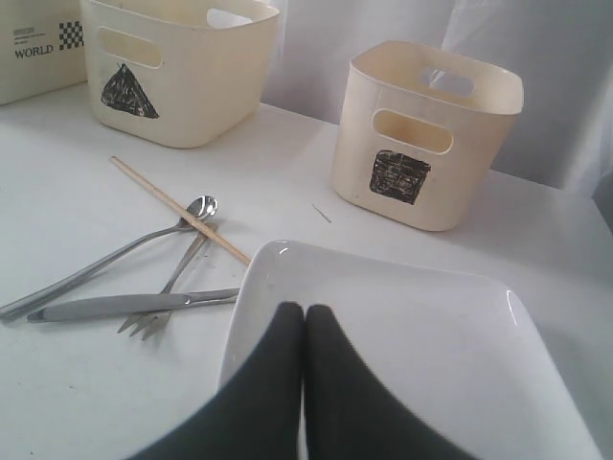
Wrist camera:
Could you estimate how far point (x=552, y=166) is from the camera? 29.9 inches
What's the depth of point (x=256, y=294) in this frame? 14.2 inches
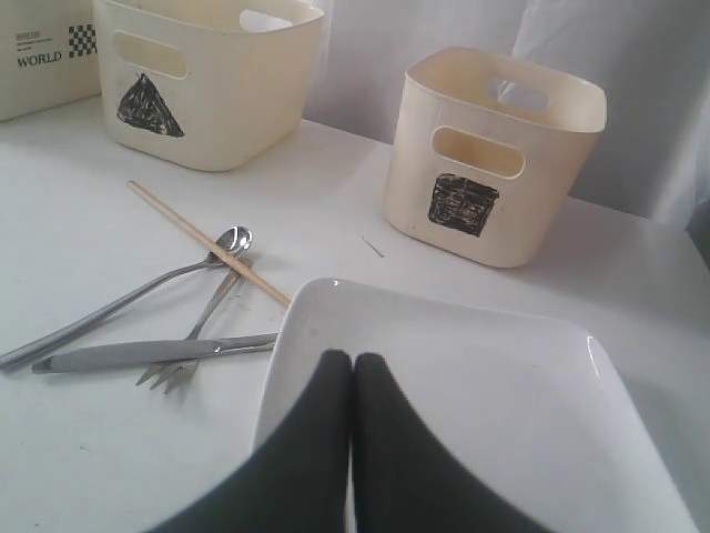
Could you estimate how far point (x=97, y=464) is from the camera? 11.1 inches
What's the depth of point (x=371, y=34) in this frame? 29.4 inches
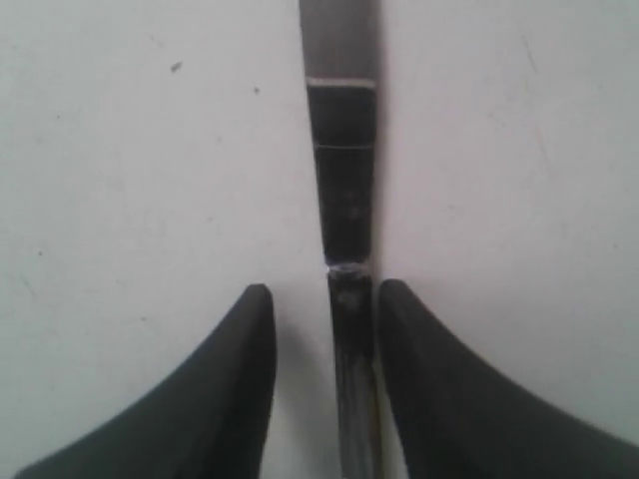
Could you estimate how far point (x=592, y=220) is from the camera? 4.7 inches
What's the depth of point (x=442, y=69) in this frame? 4.6 inches
